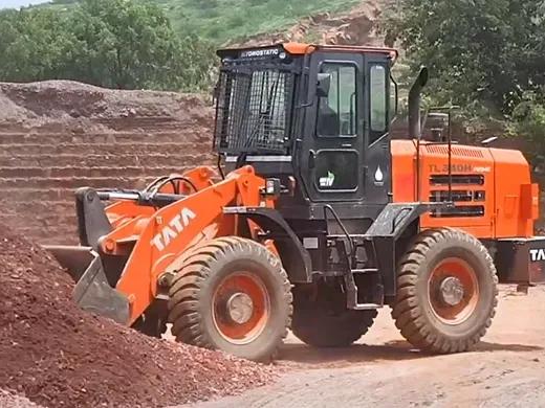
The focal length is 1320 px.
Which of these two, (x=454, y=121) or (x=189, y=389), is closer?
(x=189, y=389)

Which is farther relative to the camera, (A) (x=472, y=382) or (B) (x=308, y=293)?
(B) (x=308, y=293)

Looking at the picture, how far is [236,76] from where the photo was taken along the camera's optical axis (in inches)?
536

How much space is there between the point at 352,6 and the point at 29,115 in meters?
25.6

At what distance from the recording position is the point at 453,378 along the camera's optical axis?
37.9 ft

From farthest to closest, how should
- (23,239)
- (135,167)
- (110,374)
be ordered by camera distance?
1. (135,167)
2. (23,239)
3. (110,374)

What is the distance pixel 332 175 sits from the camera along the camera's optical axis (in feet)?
43.6

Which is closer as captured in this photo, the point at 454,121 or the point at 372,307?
the point at 372,307

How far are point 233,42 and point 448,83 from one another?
20.4 metres

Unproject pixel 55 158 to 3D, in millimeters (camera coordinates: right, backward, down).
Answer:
(-4461, -27104, -935)

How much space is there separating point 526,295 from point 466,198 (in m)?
6.86

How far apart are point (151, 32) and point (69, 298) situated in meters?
27.1

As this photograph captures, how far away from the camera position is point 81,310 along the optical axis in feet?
35.7

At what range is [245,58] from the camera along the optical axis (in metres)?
13.6

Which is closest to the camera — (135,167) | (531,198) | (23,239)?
(23,239)

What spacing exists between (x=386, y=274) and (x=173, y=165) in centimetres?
1427

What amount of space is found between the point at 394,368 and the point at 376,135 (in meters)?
2.60

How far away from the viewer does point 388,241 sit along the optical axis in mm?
13372

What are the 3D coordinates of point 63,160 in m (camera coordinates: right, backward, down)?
(-4.28, -27.07, -0.89)

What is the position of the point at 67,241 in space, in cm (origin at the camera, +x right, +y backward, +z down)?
(-397, -2560, 72)

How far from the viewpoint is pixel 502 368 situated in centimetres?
1210

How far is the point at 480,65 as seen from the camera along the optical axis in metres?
28.1

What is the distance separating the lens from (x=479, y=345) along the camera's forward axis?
14.6m
